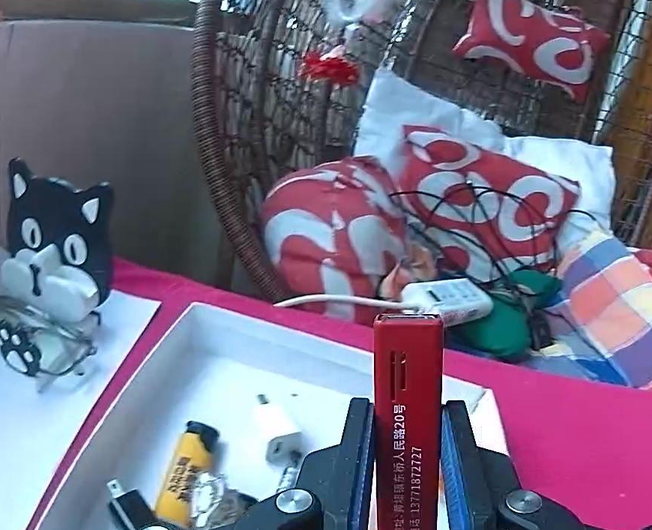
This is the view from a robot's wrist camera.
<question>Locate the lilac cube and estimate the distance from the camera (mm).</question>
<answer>I don't see any lilac cube in this image.</answer>
